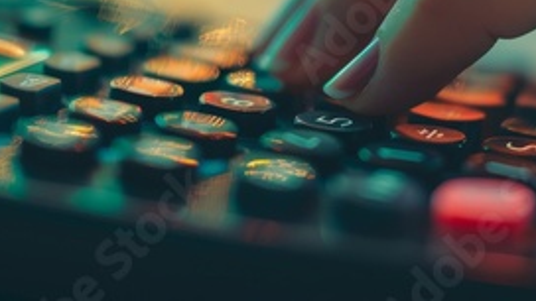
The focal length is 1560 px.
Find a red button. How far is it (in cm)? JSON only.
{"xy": [483, 209], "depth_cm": 20.6}
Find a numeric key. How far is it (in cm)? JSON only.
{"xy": [377, 203], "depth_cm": 20.4}
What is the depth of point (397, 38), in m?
0.246
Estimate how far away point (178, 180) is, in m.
0.208
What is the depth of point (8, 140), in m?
0.219
